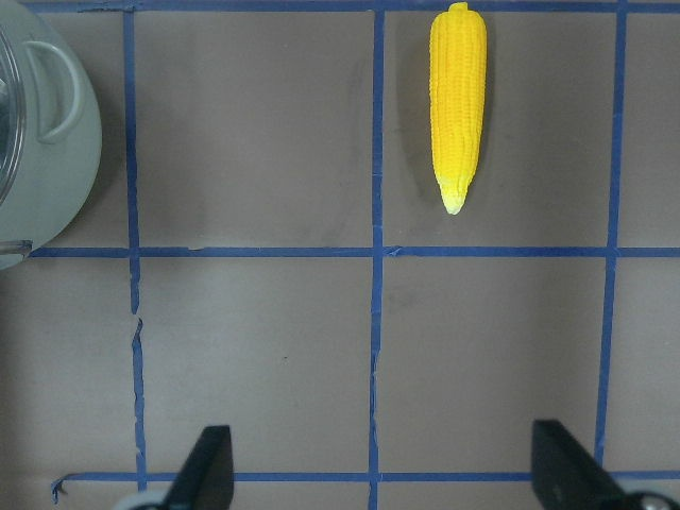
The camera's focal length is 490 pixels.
fingertips to the corn near (x=459, y=31), forward component along the approach axis only, in mm? Roughly is fine. -> 299 mm
